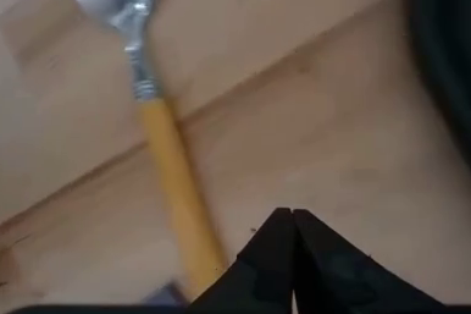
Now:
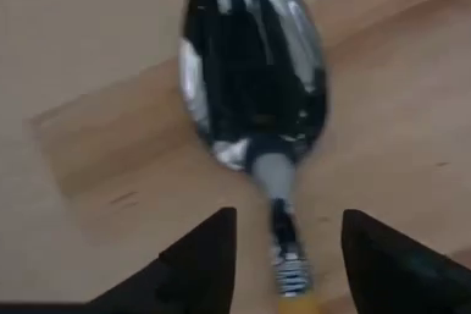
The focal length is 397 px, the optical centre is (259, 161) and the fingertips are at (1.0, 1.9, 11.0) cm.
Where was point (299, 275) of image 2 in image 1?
[149, 83]
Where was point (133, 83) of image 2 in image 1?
out of view
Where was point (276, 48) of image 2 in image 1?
out of view
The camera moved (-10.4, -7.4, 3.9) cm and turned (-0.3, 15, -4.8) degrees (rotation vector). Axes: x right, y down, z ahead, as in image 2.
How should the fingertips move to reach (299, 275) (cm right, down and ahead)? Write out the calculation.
In image 1: (149, 83)
Lens distortion: small
Without the rotation = (149, 83) rotated by (0.3, -15, 4.8) degrees = (33, 57)
Shift in x = 33 - 299 = -266 px
Pixels from centre = 33 - 259 = -226 px
Depth = (focal length × move right - pixels from centre × move ahead) / shift = (397 × (-10.4) - (-226) × 3.9) / (-266) = (-4128.8 - (-881.4)) / (-266) = -3247.4 / (-266) = 12.2 cm
Right of the camera = (x - centre x) × depth / focal length = (299 - 259) × 12.2 / 397 = 1.2 cm
Down from the camera = (y - centre y) × depth / focal length = (275 - 161) × 12.2 / 397 = 3.5 cm
From the fingertips = (right, down, depth) - fingertips = (1.2, 3.5, 12.2) - (1.0, 1.9, 11.0) = (0.2, 1.6, 1.2) cm
Would the fingertips close on that exact spot? no
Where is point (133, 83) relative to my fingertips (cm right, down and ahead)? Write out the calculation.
In image 1: out of view, so can't triangulate
Depth by eye ≈ 11.8 cm
Right of the camera = (x - centre x) × depth / focal length = (133 - 259) × 11.8 / 397 = -3.7 cm
Down from the camera = (y - centre y) × depth / focal length = (83 - 161) × 11.8 / 397 = -2.3 cm
From the fingertips = (right, down, depth) - fingertips = (-3.7, -2.3, 11.8) - (1.0, 1.9, 11.0) = (-4.7, -4.2, 0.8) cm
Would the fingertips close on that exact spot? no
